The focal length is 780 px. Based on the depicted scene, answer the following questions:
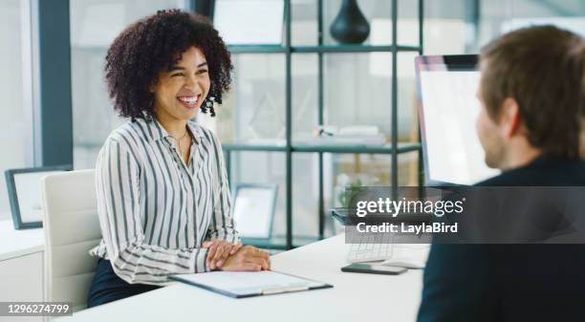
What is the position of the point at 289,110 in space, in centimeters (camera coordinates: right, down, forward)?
(-2, -25, 375)

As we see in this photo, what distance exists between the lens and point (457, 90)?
209cm

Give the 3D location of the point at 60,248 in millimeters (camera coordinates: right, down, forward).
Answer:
(-646, 245, 2160)

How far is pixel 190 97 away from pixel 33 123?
1.13 m

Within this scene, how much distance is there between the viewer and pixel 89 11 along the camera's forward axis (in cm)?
354

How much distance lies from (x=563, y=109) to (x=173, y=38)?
1.52m

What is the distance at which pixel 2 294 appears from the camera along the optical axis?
2449 mm

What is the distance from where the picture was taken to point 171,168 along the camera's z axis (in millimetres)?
2225

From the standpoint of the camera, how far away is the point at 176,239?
7.32ft

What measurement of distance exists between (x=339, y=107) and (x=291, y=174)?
0.70 m

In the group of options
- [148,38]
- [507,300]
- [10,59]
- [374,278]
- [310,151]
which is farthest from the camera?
[310,151]

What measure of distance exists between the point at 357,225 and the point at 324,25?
7.72 ft

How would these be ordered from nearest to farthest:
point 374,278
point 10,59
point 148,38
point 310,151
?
1. point 374,278
2. point 148,38
3. point 10,59
4. point 310,151

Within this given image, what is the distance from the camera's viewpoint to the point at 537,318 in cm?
106

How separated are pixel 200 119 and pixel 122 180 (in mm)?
2124

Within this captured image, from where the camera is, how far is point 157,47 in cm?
230

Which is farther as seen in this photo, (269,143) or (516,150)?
(269,143)

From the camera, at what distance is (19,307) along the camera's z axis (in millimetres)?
2518

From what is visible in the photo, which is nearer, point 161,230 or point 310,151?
point 161,230

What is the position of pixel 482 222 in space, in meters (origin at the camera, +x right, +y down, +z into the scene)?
(0.27, 0.09, 1.12)

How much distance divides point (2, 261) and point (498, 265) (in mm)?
1828

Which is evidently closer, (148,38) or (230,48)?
(148,38)

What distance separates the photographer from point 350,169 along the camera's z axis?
429 cm
